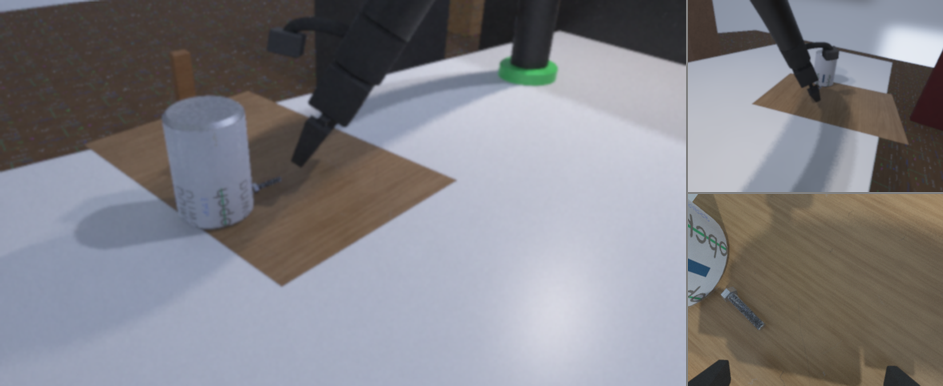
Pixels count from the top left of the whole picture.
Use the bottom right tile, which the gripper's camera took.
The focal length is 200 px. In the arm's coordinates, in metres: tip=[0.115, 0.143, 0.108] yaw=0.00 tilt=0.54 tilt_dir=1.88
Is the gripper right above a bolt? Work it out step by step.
Bolt: at (742, 307)
Going straight down, the gripper lands at: (813, 364)
Error right in the picture ≈ -0.046 m
Error up in the picture ≈ 0.034 m
Picture right, in the arm's axes = (cos(yaw), sin(yaw)) = (cos(0.00), sin(0.00)) = (1.000, 0.000)
Picture up, in the arm's axes = (-sin(yaw), cos(yaw)) = (0.000, 1.000)
Move = error right * picture right + error up * picture up = -0.046 * (1.000, 0.000) + 0.034 * (0.000, 1.000) = (-0.046, 0.034) m
Goal = tip + move = (0.115, 0.143) + (-0.046, 0.034) = (0.069, 0.177) m
Distance to move = sqrt((-0.046)^2 + 0.034^2) = 0.057 m
Lined up (within 0.02 m)? 0.057 >= 0.02, so no
